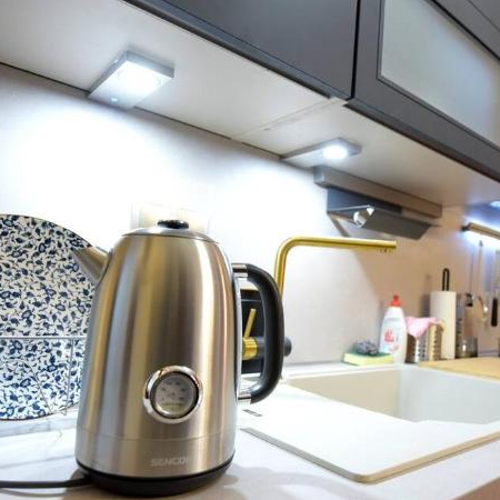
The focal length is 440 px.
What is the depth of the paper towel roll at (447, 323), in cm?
137.8
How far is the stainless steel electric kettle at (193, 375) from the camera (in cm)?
39.7
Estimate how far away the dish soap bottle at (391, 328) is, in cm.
124.2
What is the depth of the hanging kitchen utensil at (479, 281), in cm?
170.0
